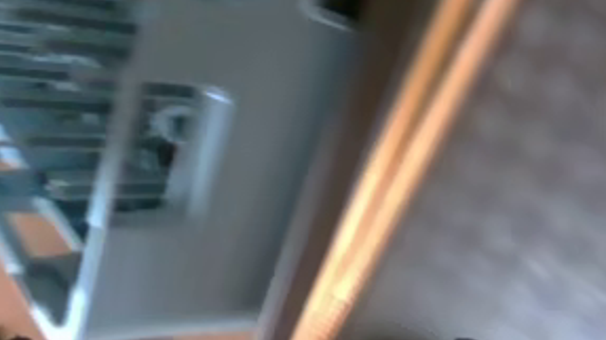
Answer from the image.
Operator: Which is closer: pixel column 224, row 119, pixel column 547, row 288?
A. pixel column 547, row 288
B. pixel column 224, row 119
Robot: A.
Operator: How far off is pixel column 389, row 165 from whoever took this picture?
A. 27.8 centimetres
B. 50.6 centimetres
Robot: A.
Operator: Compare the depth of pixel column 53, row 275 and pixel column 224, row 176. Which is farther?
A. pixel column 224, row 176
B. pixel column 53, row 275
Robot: B.
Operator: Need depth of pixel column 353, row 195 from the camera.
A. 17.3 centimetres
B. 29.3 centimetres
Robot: B.
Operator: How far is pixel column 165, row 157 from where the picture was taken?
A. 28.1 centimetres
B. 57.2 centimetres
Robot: A.
